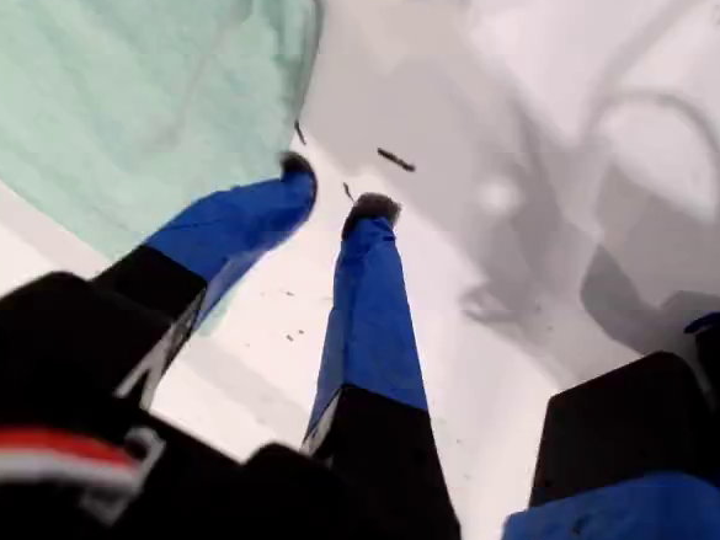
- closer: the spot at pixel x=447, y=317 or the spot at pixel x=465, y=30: spot at pixel x=465, y=30
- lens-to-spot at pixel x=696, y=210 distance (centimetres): 18
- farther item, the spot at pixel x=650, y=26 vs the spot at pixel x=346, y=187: spot at pixel x=346, y=187
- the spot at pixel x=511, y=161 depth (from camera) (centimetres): 19
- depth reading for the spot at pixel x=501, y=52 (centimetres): 18
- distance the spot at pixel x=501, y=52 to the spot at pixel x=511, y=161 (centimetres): 3
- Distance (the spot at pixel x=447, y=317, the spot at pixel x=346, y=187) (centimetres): 6
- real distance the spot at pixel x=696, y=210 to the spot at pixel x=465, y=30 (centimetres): 8
